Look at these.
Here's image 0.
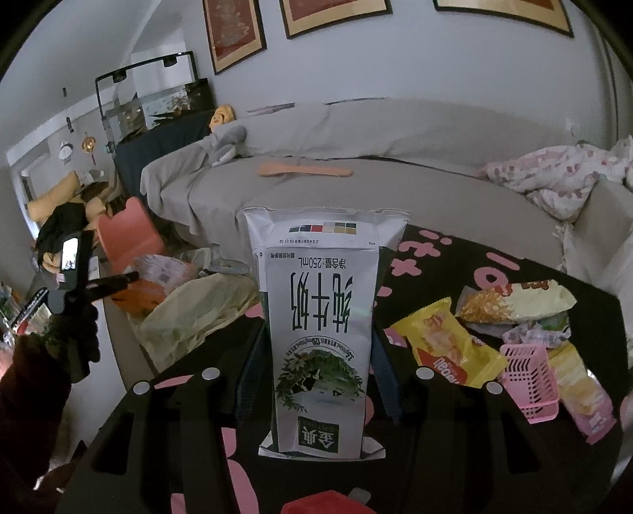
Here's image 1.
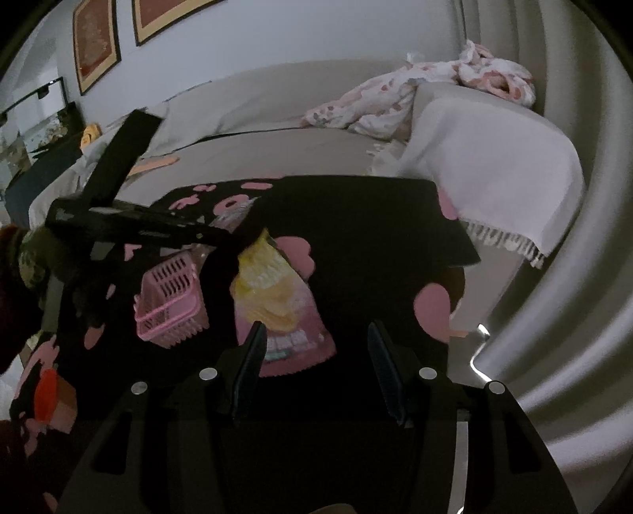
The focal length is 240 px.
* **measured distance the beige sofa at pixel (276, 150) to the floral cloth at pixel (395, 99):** 35.6 cm
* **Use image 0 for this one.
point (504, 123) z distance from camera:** 57.7 cm
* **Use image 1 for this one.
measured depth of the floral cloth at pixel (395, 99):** 50.4 cm
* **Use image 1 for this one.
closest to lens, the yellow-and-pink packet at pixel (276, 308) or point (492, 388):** Point (492, 388)
